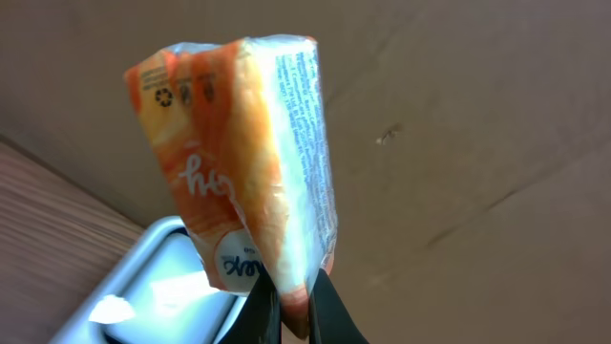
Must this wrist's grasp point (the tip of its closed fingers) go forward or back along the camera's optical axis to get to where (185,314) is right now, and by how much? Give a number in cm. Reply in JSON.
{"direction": "forward", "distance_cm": 11.2}

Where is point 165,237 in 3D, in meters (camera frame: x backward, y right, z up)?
(-0.222, -0.099, -0.048)

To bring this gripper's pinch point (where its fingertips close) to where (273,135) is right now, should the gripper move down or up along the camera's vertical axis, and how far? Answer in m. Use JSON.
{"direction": "up", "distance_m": 0.042}

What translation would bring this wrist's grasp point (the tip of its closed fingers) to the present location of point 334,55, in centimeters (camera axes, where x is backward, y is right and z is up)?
(-10.2, 2.0, 10.8)

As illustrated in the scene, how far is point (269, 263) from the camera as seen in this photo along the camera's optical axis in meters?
0.074

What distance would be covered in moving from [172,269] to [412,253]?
195 millimetres

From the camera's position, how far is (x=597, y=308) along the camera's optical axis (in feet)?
0.859

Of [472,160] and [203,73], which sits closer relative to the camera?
[203,73]

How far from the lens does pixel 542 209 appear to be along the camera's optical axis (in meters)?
0.225

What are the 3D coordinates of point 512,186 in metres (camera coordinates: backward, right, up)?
(-0.220, 0.150, -0.012)

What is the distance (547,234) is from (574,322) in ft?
0.360

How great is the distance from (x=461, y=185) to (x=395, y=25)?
124mm

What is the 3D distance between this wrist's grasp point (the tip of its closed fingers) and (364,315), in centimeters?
26.8

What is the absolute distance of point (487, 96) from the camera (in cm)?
19.1

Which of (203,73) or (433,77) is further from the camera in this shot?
(433,77)

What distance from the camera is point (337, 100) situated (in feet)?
0.694

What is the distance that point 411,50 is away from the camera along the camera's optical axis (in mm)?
186

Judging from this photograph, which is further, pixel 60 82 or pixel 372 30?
pixel 60 82

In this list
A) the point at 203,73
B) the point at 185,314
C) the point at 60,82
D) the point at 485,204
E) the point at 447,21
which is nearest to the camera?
the point at 203,73

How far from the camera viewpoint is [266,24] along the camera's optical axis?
195mm

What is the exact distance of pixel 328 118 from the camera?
0.718 ft

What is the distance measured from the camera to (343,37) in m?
0.190

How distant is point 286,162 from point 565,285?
1.005 ft

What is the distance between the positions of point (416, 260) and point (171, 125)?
0.841 feet

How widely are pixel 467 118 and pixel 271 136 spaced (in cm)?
17.8

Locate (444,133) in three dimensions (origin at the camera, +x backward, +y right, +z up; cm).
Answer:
(-20.9, 9.6, 2.5)

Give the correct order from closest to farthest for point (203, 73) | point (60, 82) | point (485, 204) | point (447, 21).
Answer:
point (203, 73) < point (447, 21) < point (485, 204) < point (60, 82)
